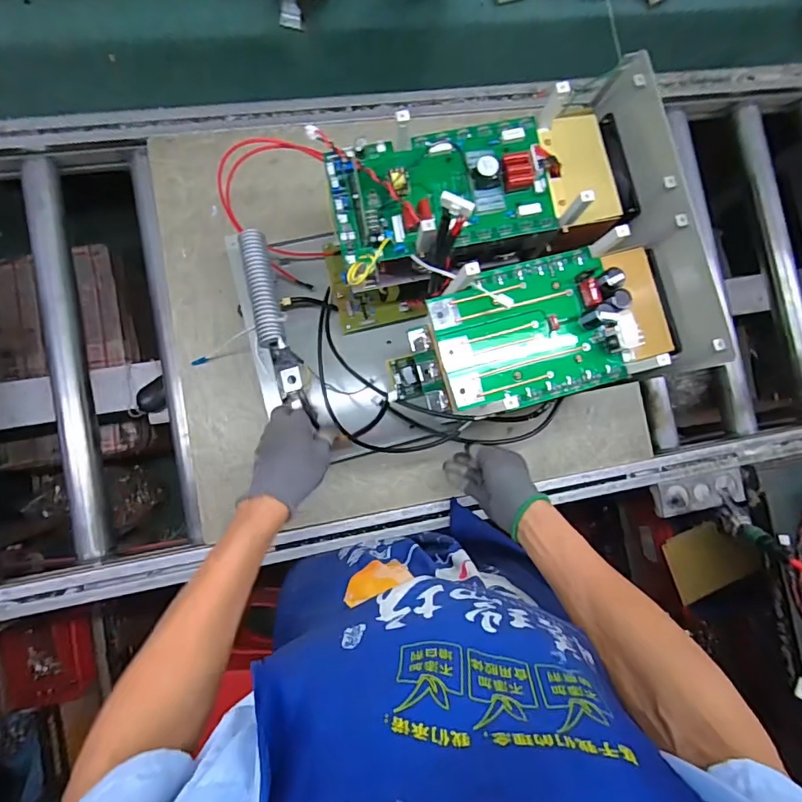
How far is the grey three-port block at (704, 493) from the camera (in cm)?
80.5
